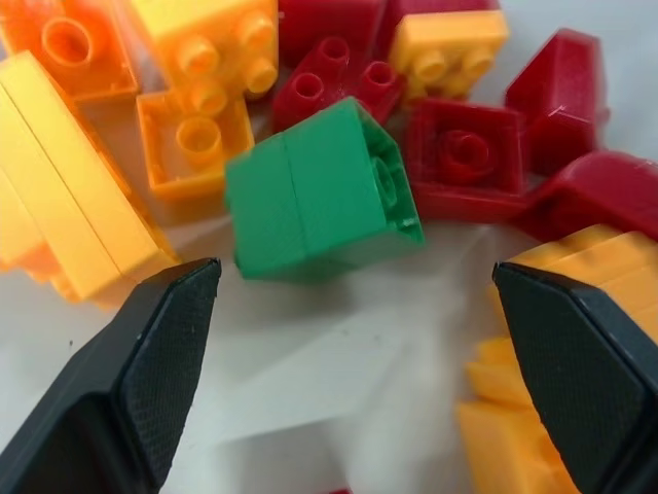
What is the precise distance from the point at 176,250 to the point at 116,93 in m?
0.051

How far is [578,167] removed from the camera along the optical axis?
0.108m

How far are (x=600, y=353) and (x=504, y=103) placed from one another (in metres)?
0.100

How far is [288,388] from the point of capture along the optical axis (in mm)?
112

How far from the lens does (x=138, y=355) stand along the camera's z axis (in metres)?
0.061

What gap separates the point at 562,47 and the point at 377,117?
0.190 feet

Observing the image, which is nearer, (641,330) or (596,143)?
(641,330)

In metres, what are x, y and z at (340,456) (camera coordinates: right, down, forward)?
(0.003, 0.056, 0.109)

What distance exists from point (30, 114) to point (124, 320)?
0.217 feet

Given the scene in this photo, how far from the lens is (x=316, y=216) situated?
0.094m

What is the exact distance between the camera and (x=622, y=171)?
0.354ft

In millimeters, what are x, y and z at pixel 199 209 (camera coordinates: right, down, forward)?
(-39, -12, 122)

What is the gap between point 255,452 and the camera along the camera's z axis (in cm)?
10.7

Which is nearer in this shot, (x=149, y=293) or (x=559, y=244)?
(x=149, y=293)

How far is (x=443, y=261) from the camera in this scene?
0.412 feet

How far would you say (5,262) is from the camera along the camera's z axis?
8.9cm

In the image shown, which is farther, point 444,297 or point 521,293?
point 444,297

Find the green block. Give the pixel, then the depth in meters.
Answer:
[322,192], 0.094 meters
